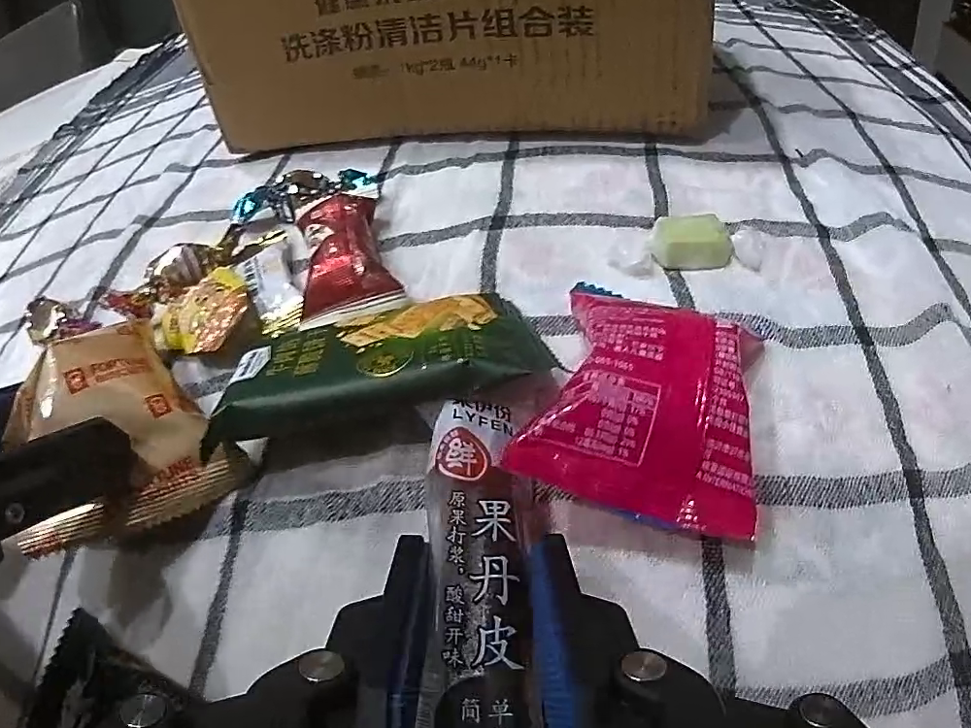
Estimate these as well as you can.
In the real world, the longest dimension of the green packet at (452,347) is about 3.2 inches.
From the viewpoint of this photo, the pale green candy at (694,241) is 7.0 inches away.
Of the pink packet at (646,434) and the green packet at (452,347), the more distant from the viewpoint is the green packet.
